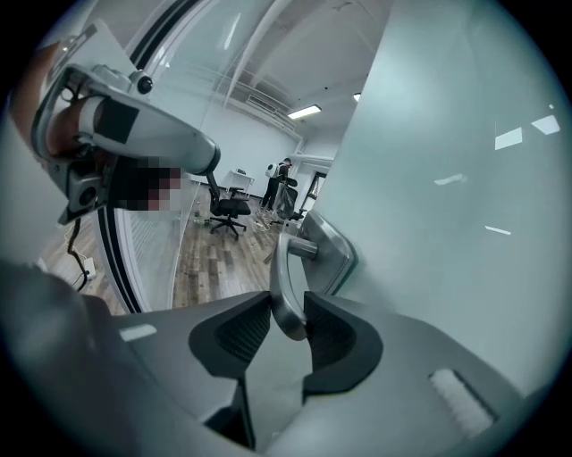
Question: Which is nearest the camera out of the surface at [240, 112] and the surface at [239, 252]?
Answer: The surface at [239, 252]

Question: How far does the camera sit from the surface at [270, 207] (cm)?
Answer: 344 cm

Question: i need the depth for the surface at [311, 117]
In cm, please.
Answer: 318 cm

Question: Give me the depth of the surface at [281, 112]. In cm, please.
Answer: 314 cm

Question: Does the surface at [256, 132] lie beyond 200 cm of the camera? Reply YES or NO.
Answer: YES

